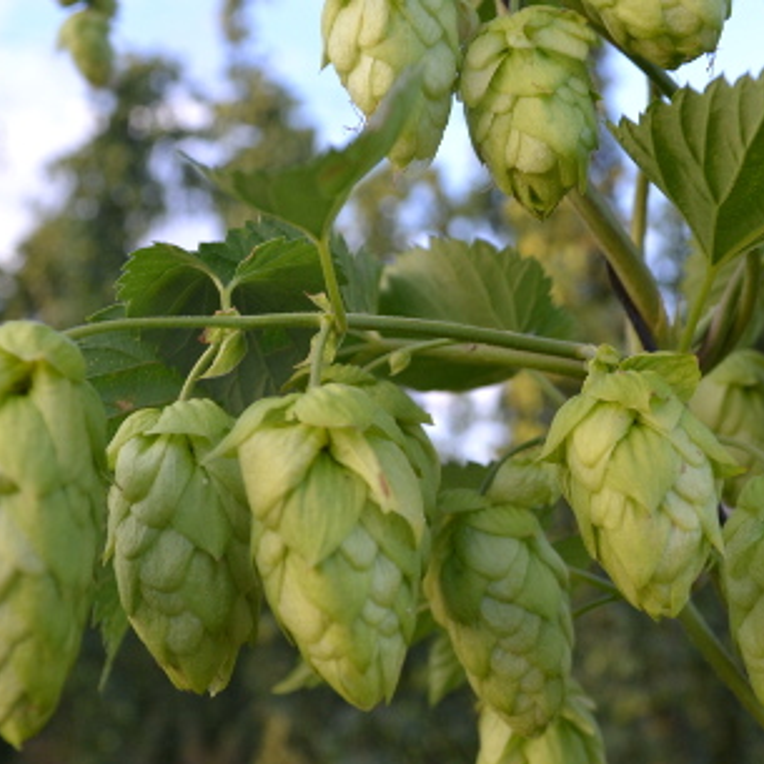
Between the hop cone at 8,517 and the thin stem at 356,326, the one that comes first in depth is the hop cone.
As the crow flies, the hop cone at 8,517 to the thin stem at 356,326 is 0.077 metres.
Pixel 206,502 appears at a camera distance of 0.210 metres.
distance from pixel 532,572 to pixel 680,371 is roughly 0.034 metres
